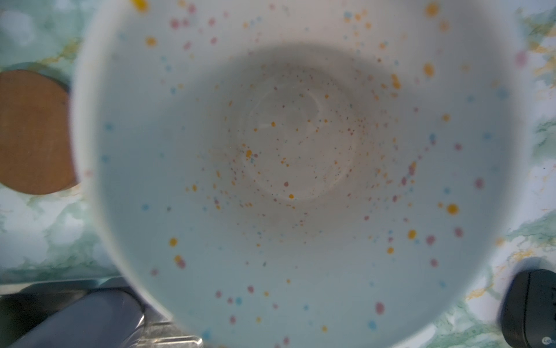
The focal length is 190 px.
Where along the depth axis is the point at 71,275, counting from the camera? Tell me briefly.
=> Roughly 21.3cm.
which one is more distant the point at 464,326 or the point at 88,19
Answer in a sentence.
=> The point at 464,326 is the more distant one.
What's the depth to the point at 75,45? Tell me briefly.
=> Looks like 18.7cm.
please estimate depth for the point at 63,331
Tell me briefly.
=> Around 16.2cm.
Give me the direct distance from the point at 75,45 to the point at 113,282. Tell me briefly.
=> 22.4cm or so.
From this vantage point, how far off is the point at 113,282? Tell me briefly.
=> 20.7cm from the camera.
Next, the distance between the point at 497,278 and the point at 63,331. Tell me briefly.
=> About 45.4cm apart.
